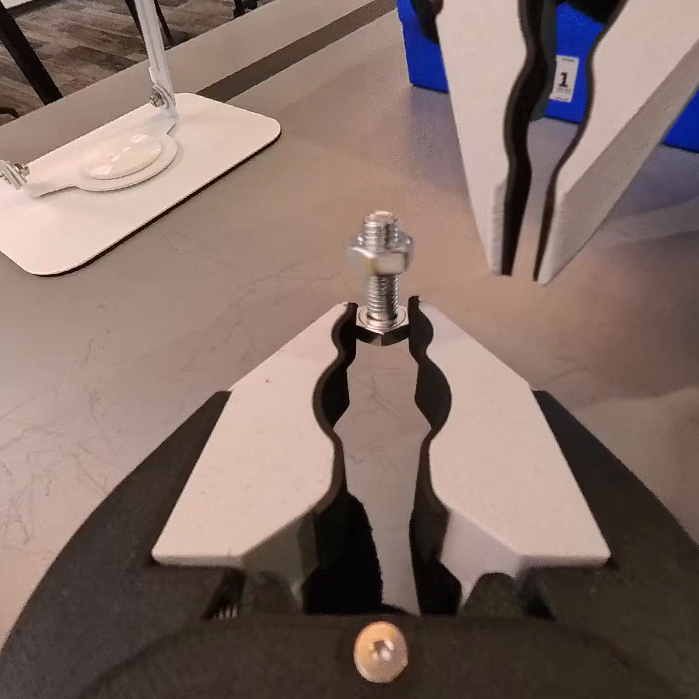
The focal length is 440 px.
> Please report the distance between the lens and the nut near x=379, y=259.
11.4 cm.
> how far away is the white stand near x=118, y=190 from the camera in this shot
35.1 cm.
> Tell me how much more distant pixel x=624, y=202 is than pixel x=608, y=11.
14.2 cm.
> Does the gap between the lens and the bolt near x=378, y=297 exceed 30 cm?
No.
> Is pixel x=362, y=383 or is pixel x=353, y=528 the farther one from the camera?
Pixel x=362, y=383.
> Estimate the distance between the camera and pixel x=38, y=454.
21.9 cm.
